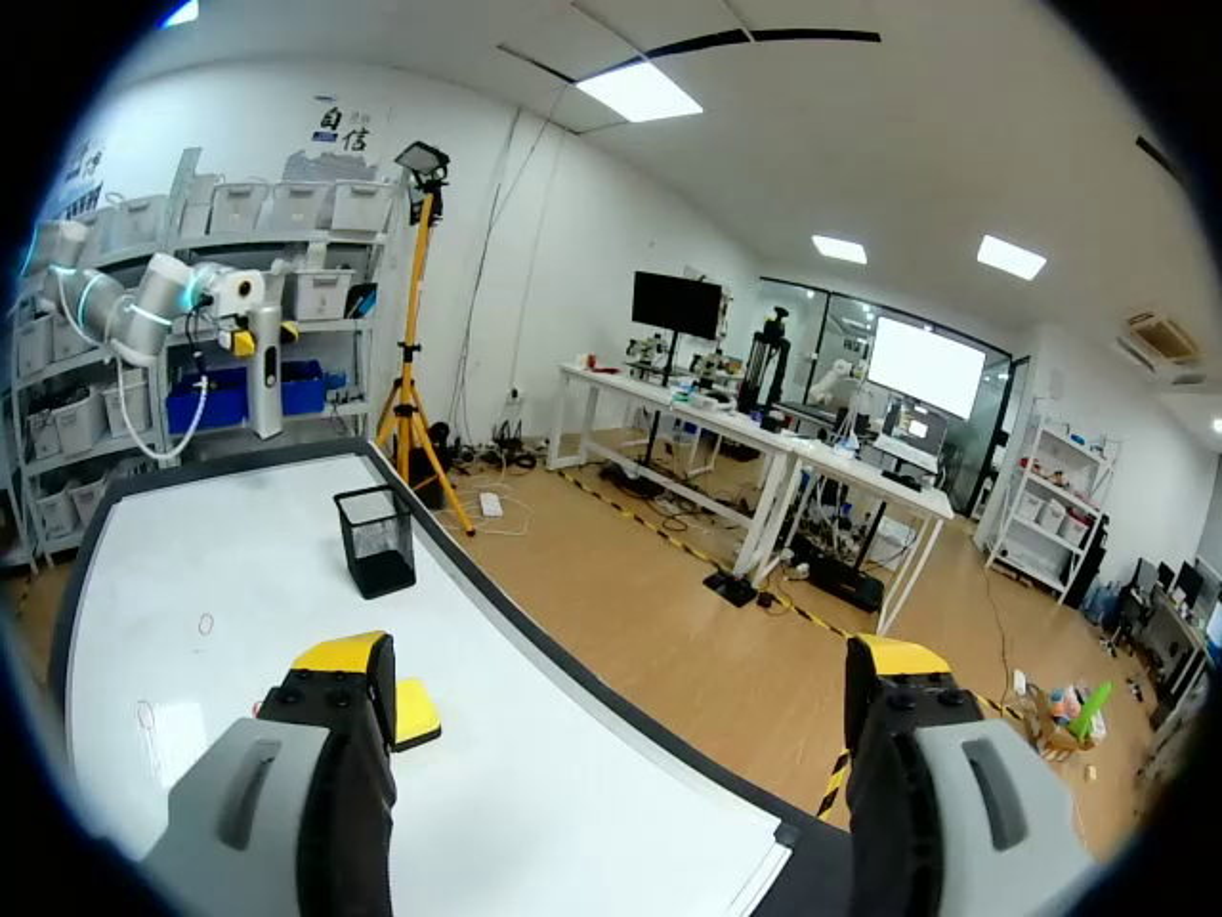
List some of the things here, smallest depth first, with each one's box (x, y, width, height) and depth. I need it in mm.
1. black mesh pen holder: [334, 485, 82, 115], 352 mm
2. white storage bin: [332, 180, 59, 53], 1194 mm
3. white storage bin: [294, 269, 59, 52], 1283 mm
4. large white screen: [869, 317, 116, 101], 1464 mm
5. yellow tripod: [376, 187, 99, 348], 1693 mm
6. black monitor: [632, 271, 90, 69], 2402 mm

